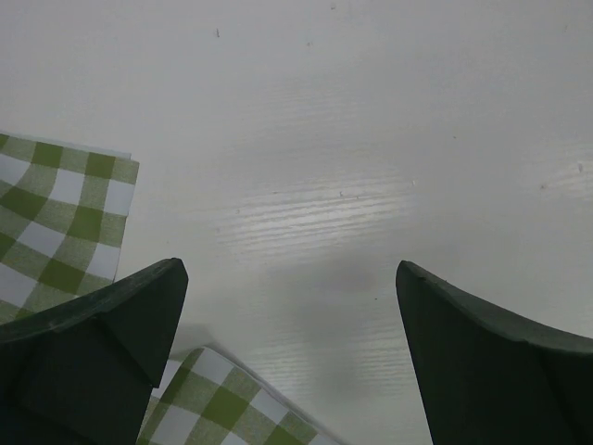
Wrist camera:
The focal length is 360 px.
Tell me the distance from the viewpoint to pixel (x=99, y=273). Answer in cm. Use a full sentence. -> The camera sees pixel (x=99, y=273) at a depth of 27.3 centimeters.
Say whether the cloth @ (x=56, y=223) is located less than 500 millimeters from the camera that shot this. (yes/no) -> Yes.
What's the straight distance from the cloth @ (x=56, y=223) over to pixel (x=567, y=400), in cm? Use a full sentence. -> Between the cloth @ (x=56, y=223) and pixel (x=567, y=400), the distance is 31.5 centimeters.
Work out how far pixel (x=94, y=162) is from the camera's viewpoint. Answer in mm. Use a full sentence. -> The estimated depth of pixel (x=94, y=162) from the camera is 284 millimeters.
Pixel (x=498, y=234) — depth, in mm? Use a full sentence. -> The estimated depth of pixel (x=498, y=234) from the camera is 258 millimeters.
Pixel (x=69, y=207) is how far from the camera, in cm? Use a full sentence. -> Looking through the camera, pixel (x=69, y=207) is about 28.1 centimeters away.
